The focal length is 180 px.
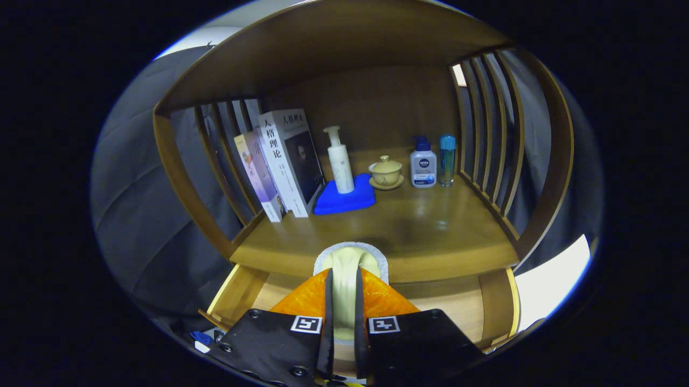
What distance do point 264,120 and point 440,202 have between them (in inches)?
15.67

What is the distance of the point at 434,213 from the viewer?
312 mm

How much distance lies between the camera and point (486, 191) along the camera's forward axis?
0.946 feet

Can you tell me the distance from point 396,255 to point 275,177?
28.5cm

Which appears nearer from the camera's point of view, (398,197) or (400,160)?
(398,197)

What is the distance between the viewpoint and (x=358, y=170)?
1.630ft

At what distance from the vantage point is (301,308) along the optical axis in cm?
7.5

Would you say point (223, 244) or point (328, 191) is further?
point (328, 191)

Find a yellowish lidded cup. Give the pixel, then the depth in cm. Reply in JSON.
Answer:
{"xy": [385, 173], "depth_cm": 38.8}

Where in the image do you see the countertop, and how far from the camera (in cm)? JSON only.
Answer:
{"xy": [430, 226], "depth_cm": 28.4}

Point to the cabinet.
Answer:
(177,177)

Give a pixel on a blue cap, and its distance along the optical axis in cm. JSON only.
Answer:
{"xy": [422, 145], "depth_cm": 34.7}

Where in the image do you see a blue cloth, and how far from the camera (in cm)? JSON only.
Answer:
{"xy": [344, 199], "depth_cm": 38.2}

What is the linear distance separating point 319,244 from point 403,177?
28.2 cm

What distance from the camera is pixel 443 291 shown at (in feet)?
0.85

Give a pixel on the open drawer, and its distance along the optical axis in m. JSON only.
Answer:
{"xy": [463, 306], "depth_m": 0.213}

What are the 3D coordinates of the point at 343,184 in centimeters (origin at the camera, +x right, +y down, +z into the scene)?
(-1.2, -4.3, 41.1)

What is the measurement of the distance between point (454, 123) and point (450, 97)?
8.5 cm

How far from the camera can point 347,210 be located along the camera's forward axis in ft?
1.23

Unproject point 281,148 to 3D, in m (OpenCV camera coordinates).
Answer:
(-0.125, -0.113, 0.300)

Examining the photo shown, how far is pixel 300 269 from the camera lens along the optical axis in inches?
9.94

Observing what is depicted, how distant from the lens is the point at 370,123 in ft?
1.36
